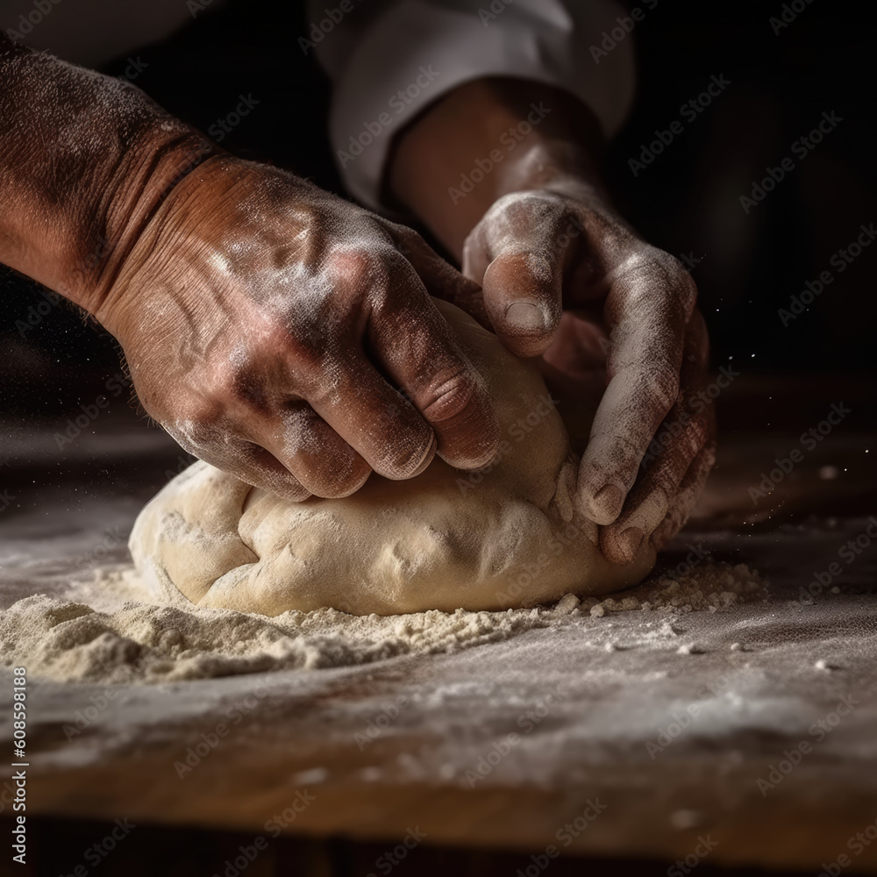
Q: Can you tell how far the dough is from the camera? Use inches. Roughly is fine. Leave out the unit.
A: 19
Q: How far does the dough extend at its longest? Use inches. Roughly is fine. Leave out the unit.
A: 7
